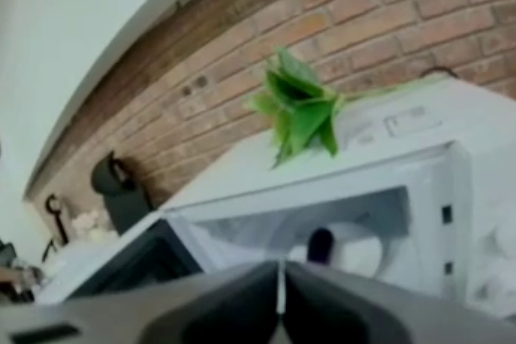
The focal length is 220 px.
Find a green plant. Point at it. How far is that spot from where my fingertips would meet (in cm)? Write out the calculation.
Where the fingertips would meet: pixel (265, 260), depth: about 10.7 cm
Green plant: pixel (298, 108), depth: about 24.7 cm
Ahead = object depth - fingertip depth = 24.7 - 10.7 = 14.0 cm
Right of the fingertips: about 2.8 cm
Down from the fingertips: about -10.4 cm
Total distance = sqrt(ahead^2 + right^2 + down^2) = sqrt(14.0^2 + 2.8^2 + (-10.4)^2) = 17.7 cm
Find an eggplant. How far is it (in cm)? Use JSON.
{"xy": [314, 246], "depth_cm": 32.5}
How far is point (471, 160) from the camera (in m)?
0.12
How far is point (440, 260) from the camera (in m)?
0.20
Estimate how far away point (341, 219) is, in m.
0.43
